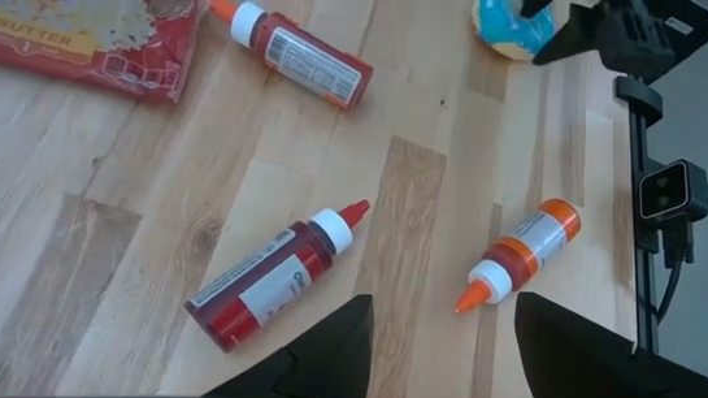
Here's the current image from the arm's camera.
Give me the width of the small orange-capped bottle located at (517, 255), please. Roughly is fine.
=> 3 cm
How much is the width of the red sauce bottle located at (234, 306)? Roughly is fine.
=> 3 cm
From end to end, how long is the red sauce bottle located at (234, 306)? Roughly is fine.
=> 12 cm
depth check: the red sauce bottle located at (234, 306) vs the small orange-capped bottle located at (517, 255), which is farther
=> The small orange-capped bottle
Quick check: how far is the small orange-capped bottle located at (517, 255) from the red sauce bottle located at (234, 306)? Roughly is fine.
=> 18 cm
